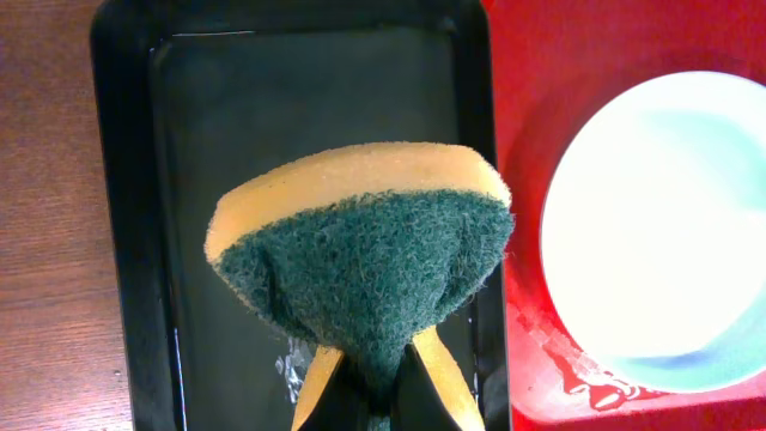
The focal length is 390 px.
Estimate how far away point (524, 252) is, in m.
0.24
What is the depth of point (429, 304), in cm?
7.7
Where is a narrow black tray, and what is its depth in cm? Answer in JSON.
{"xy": [132, 240], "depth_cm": 19.1}
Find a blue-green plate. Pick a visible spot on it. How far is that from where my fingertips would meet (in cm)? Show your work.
Where the fingertips would meet: at (380, 353), depth ≈ 9.5 cm
Blue-green plate: at (670, 228), depth ≈ 24.2 cm
Forward = object depth - fingertip depth = 24.2 - 9.5 = 14.7 cm
Right of the fingertips ≈ 18.1 cm
Down from the fingertips ≈ -2.6 cm
Straight-line distance = √(forward² + right² + down²) = √(14.7² + 18.1² + (-2.6)²) = 23.5 cm
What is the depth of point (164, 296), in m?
0.22
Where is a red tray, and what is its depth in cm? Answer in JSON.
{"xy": [527, 72], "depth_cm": 23.2}
